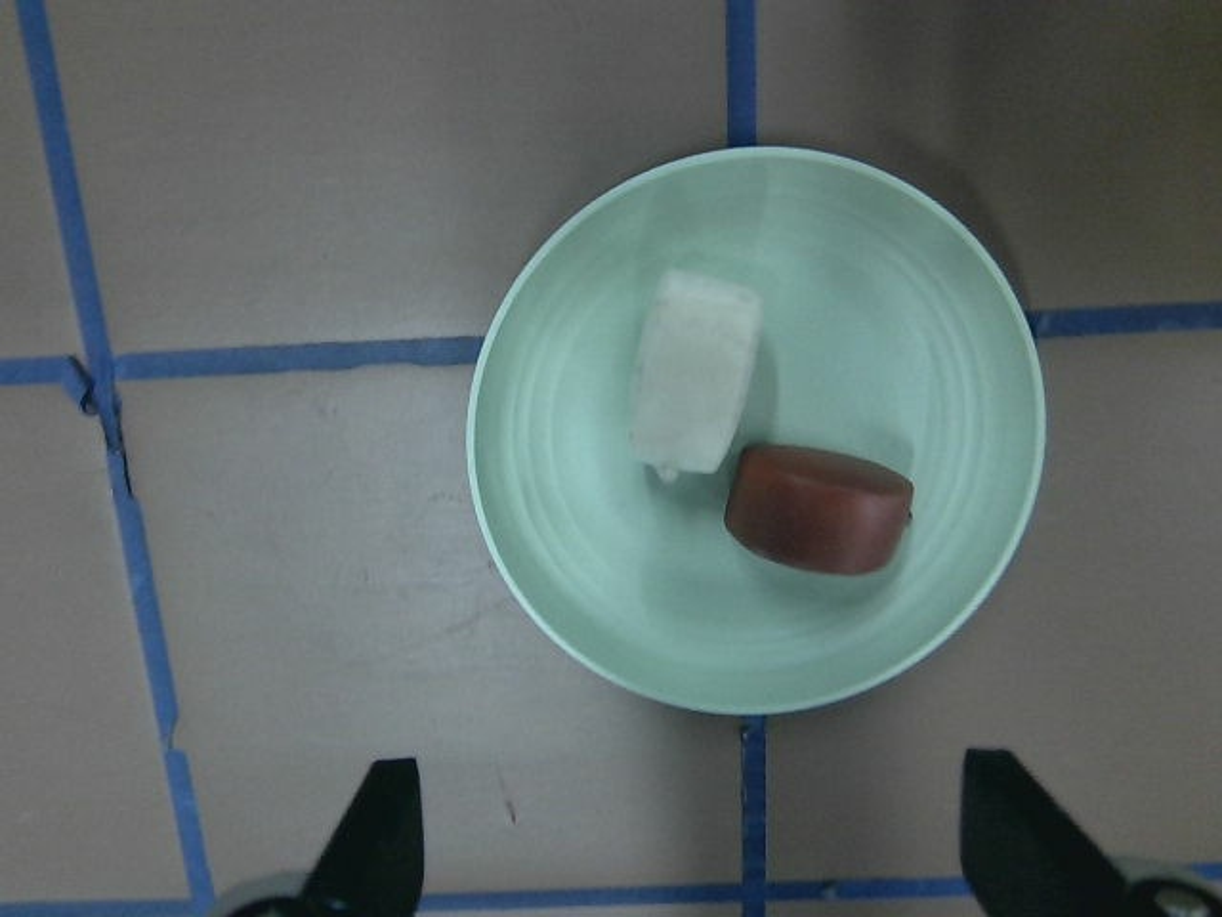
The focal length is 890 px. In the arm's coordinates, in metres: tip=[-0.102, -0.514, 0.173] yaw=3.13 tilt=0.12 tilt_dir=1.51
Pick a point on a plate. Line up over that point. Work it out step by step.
Plate: at (898, 362)
Spot straight below the gripper: (654, 504)
Gap right in the image: about 0.088 m
Gap up in the image: about 0.052 m
Image right, in the arm's axes = (cos(yaw), sin(yaw)) = (cos(3.13), sin(3.13)) = (-1.000, 0.012)
Image up, in the arm's axes = (-sin(yaw), cos(yaw)) = (-0.012, -1.000)
Move = gap right * image right + gap up * image up = 0.088 * (-1.000, 0.012) + 0.052 * (-0.012, -1.000) = (-0.089, -0.051) m
New position = tip + move = (-0.102, -0.514) + (-0.089, -0.051) = (-0.191, -0.565) m
Distance to move = sqrt((-0.089)^2 + (-0.051)^2) = 0.103 m
Lined up before moving (within 0.02 m)? 0.103 >= 0.02, so no
